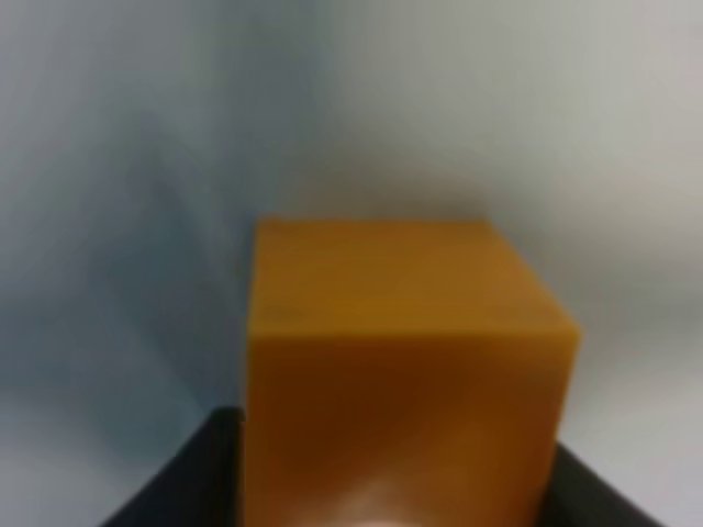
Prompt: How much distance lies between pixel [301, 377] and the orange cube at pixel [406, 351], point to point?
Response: 1.3 cm

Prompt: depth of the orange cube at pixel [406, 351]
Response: 8.1 cm

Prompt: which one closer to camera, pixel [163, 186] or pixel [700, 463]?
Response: pixel [163, 186]

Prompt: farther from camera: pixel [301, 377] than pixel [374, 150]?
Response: no

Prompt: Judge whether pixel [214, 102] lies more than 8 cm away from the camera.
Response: yes

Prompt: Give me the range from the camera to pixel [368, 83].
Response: 10.8 cm

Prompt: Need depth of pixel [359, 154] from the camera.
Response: 11.2 cm

